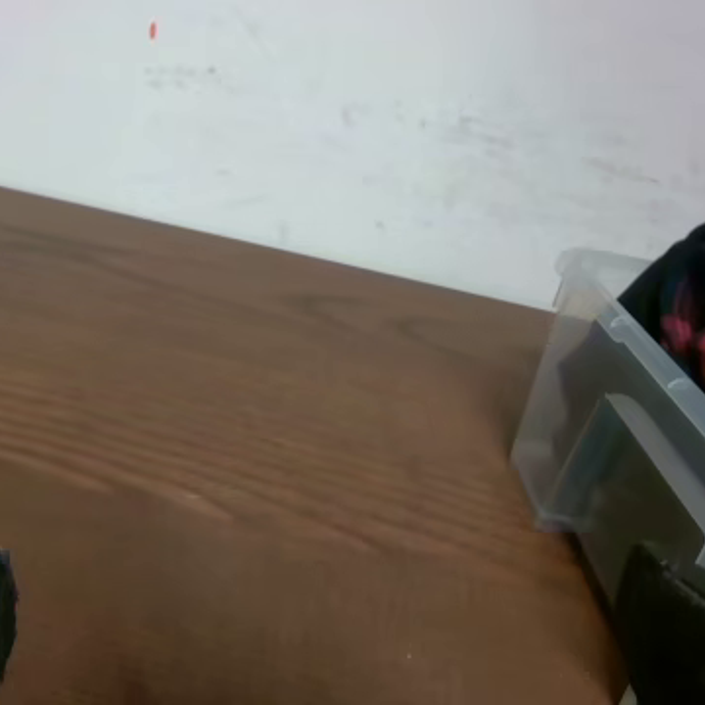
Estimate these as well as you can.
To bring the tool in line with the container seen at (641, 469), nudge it right.
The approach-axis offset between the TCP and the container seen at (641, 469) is sixteen centimetres.
